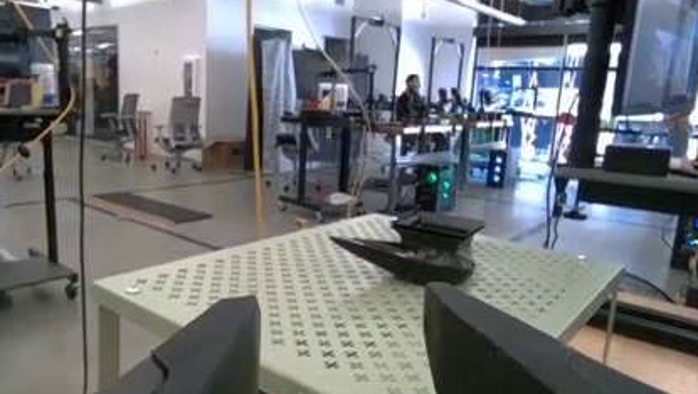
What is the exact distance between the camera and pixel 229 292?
0.307m

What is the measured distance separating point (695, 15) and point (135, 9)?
5149 millimetres

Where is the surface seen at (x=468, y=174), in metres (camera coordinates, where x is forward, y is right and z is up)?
(5.261, 1.097, 0.210)

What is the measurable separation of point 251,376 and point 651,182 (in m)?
1.123

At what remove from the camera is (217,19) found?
528.7cm

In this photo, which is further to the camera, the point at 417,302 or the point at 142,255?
the point at 142,255

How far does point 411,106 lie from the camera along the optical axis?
4.618 m

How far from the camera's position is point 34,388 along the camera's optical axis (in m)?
1.814

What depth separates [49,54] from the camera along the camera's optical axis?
7.413ft

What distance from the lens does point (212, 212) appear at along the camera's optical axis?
4.092 m

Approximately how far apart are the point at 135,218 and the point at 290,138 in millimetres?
1494

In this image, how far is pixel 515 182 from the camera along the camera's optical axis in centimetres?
521.6

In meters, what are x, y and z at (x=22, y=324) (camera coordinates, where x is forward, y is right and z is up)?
(2.266, -1.456, -0.568)

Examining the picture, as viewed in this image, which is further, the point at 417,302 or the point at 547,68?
the point at 547,68

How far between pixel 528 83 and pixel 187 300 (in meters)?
5.085

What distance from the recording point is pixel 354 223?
1.672 ft

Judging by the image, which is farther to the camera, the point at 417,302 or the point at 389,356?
the point at 417,302

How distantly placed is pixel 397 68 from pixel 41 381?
12.562 ft

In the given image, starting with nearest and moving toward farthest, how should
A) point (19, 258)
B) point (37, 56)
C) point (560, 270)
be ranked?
point (560, 270), point (37, 56), point (19, 258)

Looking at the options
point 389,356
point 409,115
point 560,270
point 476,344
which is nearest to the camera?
point 476,344

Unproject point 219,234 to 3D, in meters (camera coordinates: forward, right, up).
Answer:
(3.563, -0.867, -0.252)

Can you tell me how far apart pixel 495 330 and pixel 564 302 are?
11.70 inches

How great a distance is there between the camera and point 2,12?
82.89 inches
